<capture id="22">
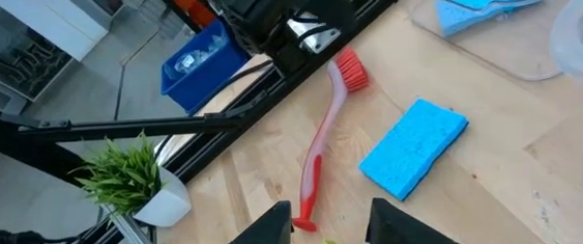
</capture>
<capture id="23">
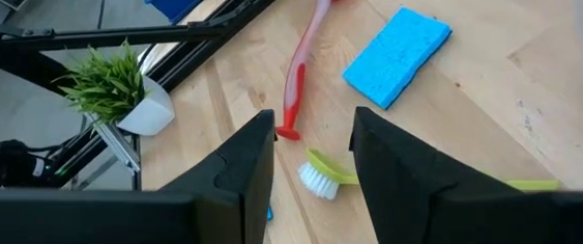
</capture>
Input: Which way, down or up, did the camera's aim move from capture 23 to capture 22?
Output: Up
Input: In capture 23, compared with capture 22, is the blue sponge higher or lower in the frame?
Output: Higher
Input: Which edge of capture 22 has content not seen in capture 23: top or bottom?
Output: Top
